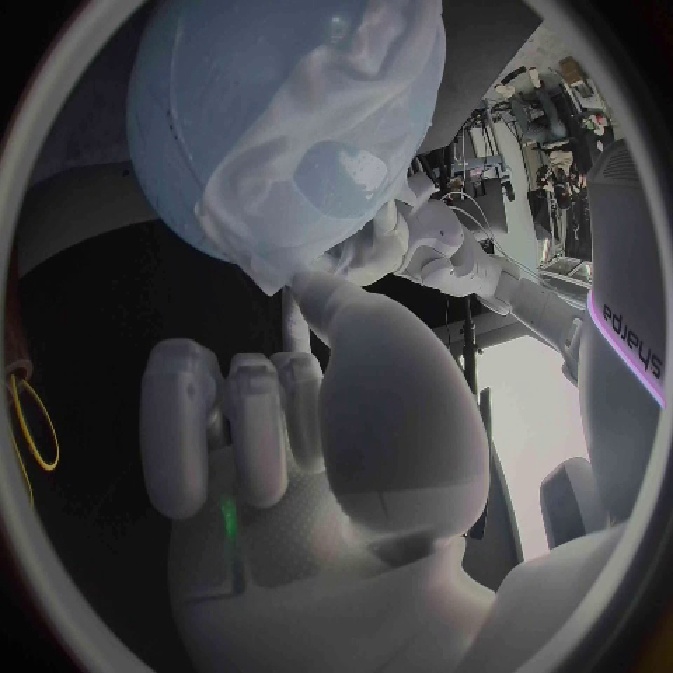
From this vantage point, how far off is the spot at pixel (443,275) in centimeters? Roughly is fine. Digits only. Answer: 25
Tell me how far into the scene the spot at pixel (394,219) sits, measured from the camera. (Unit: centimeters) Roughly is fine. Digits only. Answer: 17
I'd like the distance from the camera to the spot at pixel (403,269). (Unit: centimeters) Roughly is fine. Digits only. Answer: 26
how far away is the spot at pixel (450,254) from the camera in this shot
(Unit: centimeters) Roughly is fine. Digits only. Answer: 23
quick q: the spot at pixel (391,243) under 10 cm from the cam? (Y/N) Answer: N.
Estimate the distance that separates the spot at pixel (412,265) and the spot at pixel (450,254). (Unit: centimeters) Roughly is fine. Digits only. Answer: 6
